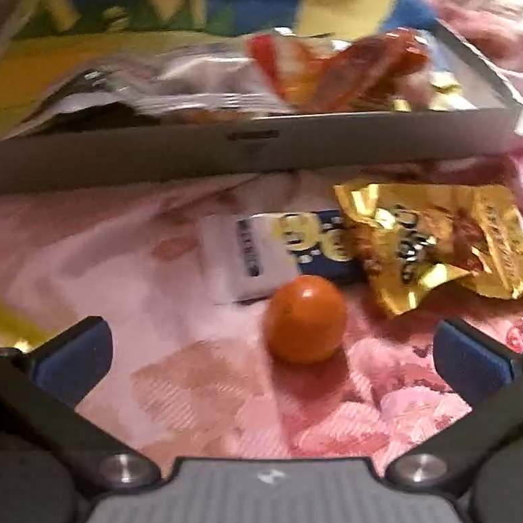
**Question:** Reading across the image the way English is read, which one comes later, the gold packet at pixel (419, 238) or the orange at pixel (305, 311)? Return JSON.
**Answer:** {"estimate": "the gold packet"}

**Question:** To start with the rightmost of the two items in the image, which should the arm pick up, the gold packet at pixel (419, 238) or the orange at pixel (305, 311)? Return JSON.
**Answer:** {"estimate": "the gold packet"}

